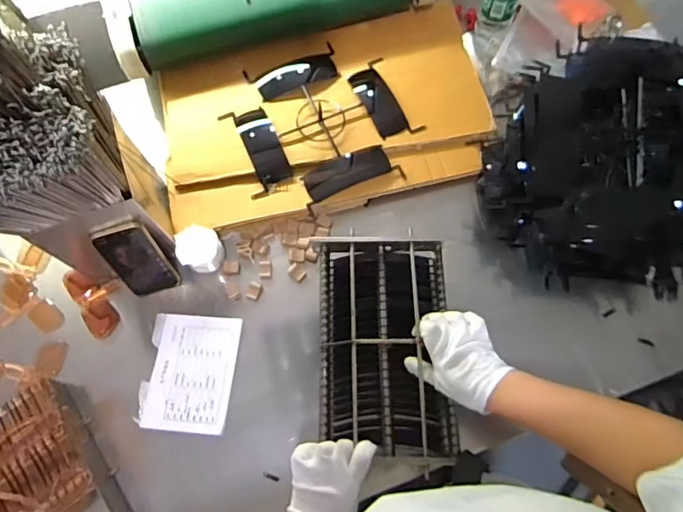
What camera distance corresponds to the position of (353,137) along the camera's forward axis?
85.9cm

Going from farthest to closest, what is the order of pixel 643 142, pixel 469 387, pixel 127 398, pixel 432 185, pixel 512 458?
pixel 512 458 > pixel 432 185 > pixel 127 398 > pixel 643 142 > pixel 469 387

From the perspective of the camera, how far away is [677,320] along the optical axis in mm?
751

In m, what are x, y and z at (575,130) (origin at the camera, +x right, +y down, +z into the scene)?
(0.343, -0.185, 0.715)

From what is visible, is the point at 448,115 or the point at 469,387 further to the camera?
the point at 448,115

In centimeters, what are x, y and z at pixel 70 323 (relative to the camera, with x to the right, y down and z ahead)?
(-43.6, 10.9, 78.5)

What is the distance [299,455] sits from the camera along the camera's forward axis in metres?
0.594

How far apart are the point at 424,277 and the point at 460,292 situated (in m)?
0.217

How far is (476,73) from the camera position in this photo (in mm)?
912

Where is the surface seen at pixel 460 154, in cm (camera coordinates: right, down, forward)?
(21.0, -17.9, 85.7)

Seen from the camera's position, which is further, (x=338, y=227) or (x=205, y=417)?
(x=338, y=227)

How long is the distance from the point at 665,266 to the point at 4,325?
41.90 inches

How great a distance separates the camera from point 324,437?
65.7cm

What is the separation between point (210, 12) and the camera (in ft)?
2.835

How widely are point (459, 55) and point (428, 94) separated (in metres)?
0.106

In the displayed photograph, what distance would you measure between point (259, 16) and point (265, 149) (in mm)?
241

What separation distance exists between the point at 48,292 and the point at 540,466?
1.047 metres

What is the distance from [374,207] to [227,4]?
445mm

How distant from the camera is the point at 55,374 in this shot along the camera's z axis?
0.760 meters

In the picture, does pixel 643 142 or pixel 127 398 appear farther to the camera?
pixel 127 398

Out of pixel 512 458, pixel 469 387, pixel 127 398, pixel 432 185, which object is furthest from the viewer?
pixel 512 458

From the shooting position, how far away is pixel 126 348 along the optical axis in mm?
811

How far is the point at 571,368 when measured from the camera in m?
0.840
